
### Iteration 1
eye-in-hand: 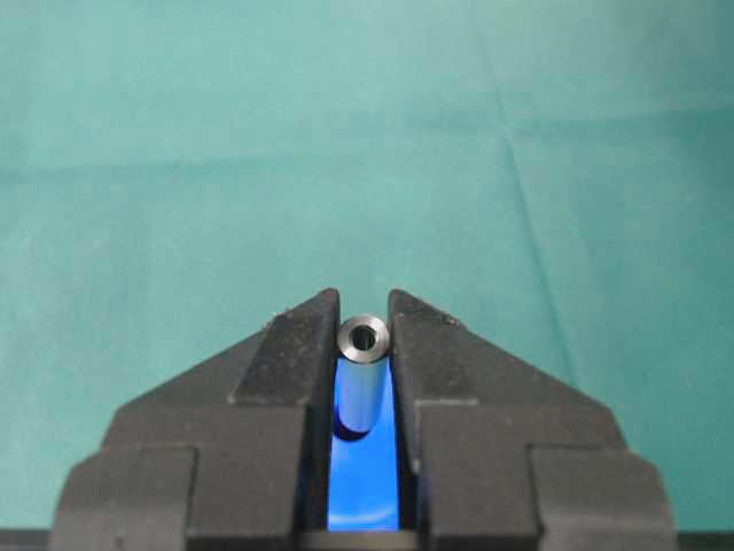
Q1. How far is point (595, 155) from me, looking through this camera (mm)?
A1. 335

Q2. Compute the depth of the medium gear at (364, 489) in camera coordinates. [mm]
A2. 215

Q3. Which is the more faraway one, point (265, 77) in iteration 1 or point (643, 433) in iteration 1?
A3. point (265, 77) in iteration 1


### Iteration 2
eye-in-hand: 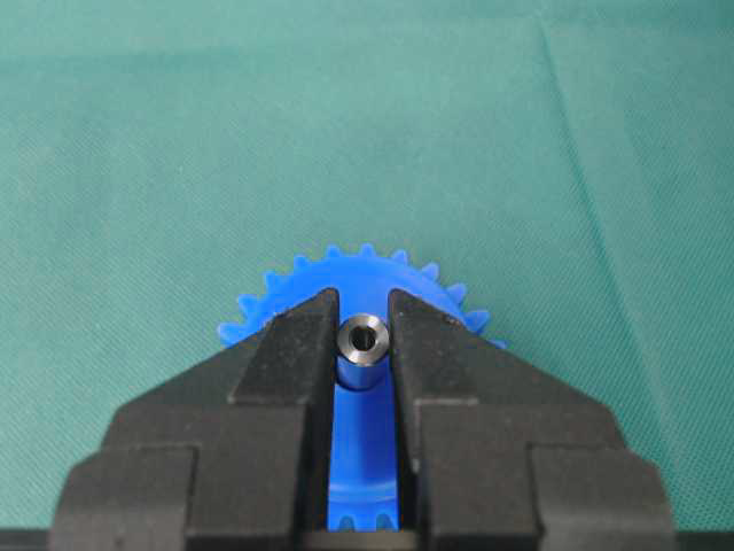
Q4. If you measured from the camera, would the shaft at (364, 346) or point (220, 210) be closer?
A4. shaft at (364, 346)

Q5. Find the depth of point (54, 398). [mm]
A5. 219

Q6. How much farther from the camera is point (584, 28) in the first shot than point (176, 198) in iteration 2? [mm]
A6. 128


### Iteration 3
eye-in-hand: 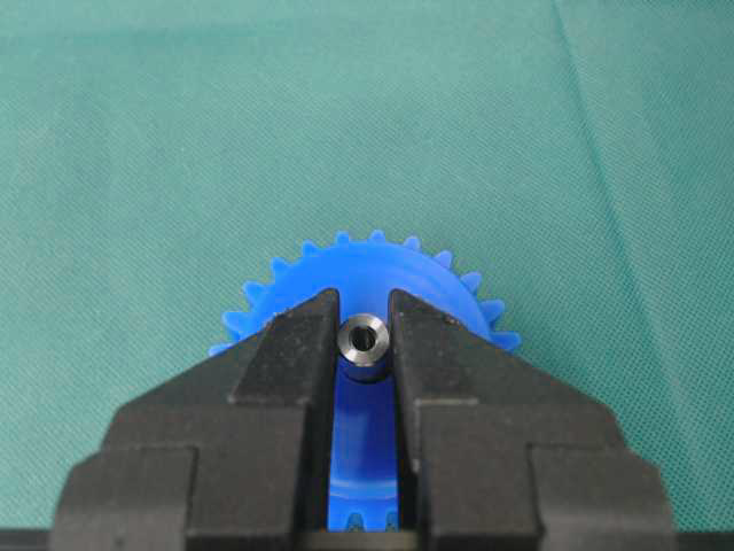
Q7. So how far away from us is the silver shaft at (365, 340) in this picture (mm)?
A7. 147

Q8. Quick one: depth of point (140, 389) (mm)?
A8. 213

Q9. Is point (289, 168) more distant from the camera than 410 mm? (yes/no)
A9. no

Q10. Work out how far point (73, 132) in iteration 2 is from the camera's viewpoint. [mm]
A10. 259

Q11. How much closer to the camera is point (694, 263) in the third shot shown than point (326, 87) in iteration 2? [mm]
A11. 37


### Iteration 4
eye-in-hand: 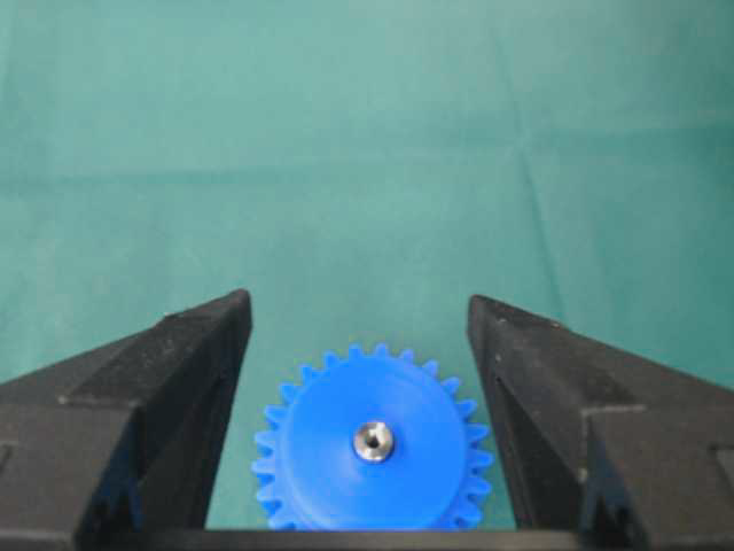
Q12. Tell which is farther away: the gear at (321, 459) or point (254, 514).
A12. point (254, 514)

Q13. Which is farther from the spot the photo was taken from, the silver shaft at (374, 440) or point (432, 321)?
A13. point (432, 321)

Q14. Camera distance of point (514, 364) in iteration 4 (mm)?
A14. 129

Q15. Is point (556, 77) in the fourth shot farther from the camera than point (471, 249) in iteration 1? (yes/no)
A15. yes

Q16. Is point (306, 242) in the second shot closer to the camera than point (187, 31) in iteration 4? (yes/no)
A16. yes

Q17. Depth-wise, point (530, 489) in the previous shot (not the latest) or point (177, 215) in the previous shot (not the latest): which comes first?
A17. point (530, 489) in the previous shot (not the latest)

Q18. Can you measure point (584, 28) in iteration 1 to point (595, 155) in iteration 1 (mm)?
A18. 83

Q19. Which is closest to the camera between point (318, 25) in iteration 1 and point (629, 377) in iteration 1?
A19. point (629, 377) in iteration 1

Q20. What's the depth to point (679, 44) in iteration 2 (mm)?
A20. 279

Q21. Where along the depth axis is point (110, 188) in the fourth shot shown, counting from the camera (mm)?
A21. 328

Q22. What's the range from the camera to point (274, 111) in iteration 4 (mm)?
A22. 349

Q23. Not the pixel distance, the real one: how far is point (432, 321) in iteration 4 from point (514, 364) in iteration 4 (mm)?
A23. 174

